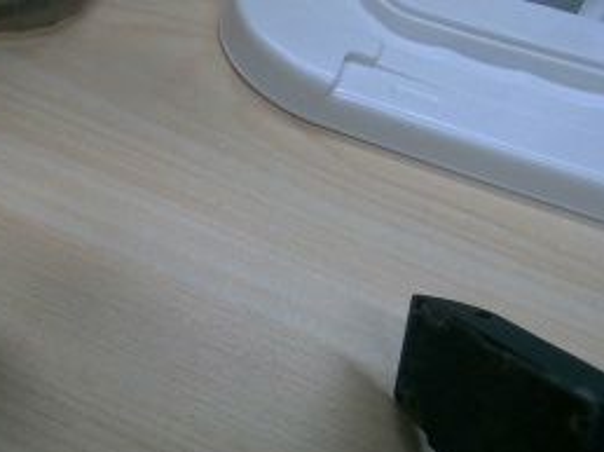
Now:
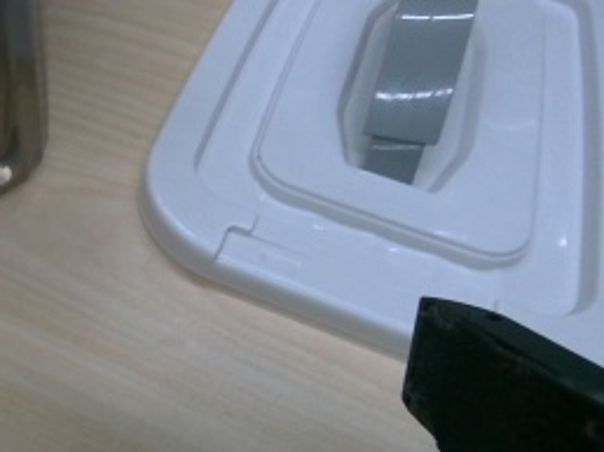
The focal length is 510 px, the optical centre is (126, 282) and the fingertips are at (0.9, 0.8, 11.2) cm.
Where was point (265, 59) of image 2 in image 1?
out of view
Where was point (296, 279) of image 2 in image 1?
[437, 116]
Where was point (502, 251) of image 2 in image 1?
out of view
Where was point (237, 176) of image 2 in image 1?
[350, 2]
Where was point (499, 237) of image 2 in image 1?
out of view
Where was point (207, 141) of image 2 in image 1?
out of view
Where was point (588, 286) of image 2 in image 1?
out of view
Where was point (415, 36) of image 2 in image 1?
out of view
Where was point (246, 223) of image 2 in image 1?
[370, 50]
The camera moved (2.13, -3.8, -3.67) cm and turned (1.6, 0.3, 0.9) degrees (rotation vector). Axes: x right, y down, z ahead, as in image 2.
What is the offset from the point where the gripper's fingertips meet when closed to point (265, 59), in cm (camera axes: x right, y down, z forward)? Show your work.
Same point in image 1: out of view, so can't triangulate
Depth ~ 21.0 cm
Right of the camera = (x - centre x) * depth / focal length = (265 - 126) * 21.0 / 510 = 5.7 cm
Down from the camera = (y - centre y) * depth / focal length = (59 - 282) * 21.0 / 510 = -9.2 cm
From the fingertips = (right, down, depth) - fingertips = (5.7, -9.2, 21.0) - (0.9, 0.8, 11.2) = (4.8, -10.0, 9.8) cm
Between the fingers? no
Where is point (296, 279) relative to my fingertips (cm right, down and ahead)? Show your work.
Same point in image 1: (437, 116)
Lens distortion: small
Corrected for the turn = (437, 116) rotated by (-1.6, -0.3, -0.9) degrees = (428, 127)
Shift in y = 127 - 279 = -152 px
Pixels from centre = 127 - 282 = -155 px
Depth = (focal length * move down - pixels from centre * move ahead) / shift = (510 * (-3.8) - (-155) * (-3.67)) / (-152) = (-1938 - 568.85) / (-152) = -2506.85 / (-152) = 16.5 cm
Right of the camera = (x - centre x) * depth / focal length = (296 - 126) * 16.5 / 510 = 5.5 cm
Down from the camera = (y - centre y) * depth / focal length = (279 - 282) * 16.5 / 510 = -0.1 cm
From the fingertips = (right, down, depth) - fingertips = (5.5, -0.1, 16.5) - (0.9, 0.8, 11.2) = (4.6, -0.9, 5.3) cm
Between the fingers? no
